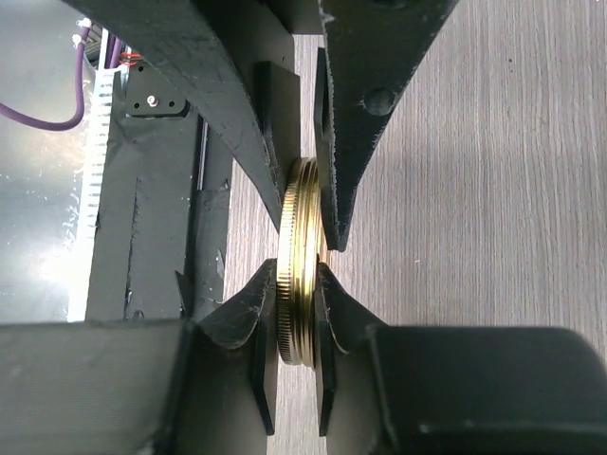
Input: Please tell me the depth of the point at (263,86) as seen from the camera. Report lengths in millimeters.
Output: 96 mm from the camera.
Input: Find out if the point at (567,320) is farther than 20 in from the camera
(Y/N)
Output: N.
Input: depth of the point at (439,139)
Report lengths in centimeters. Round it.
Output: The camera is 32 cm from the point at (439,139).
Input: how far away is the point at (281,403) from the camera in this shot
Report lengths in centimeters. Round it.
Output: The point at (281,403) sits about 33 cm away.
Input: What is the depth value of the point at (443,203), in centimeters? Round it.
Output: Roughly 32 cm.
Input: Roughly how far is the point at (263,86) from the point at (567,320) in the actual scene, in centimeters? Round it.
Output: I'd say 31 cm.
